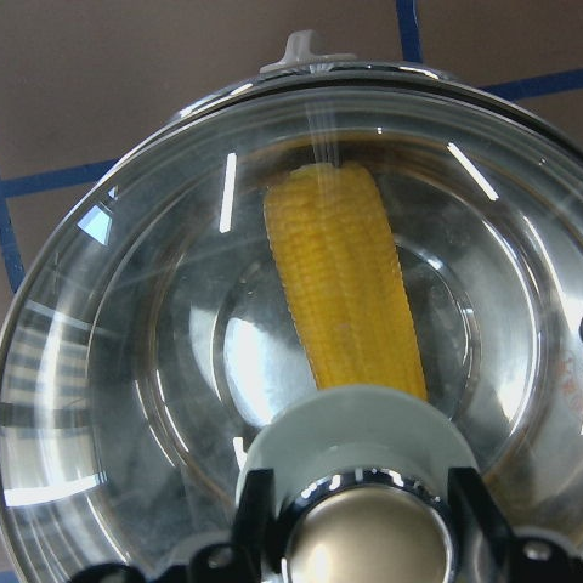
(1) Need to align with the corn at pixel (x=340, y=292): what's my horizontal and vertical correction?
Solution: That's 0.3 centimetres to the left and 5.2 centimetres up.
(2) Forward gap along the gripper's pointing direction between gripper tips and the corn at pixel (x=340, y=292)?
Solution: Close to 7.3 centimetres.
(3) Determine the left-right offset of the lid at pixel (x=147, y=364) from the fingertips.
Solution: 8.6 centimetres to the left.
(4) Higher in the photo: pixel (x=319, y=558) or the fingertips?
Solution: The fingertips are higher in the photo.
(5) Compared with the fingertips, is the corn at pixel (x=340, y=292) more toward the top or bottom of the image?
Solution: The corn at pixel (x=340, y=292) is closer to the top edge than the fingertips.
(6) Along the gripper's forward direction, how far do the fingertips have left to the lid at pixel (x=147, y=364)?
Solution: About 8.6 centimetres along the axis.
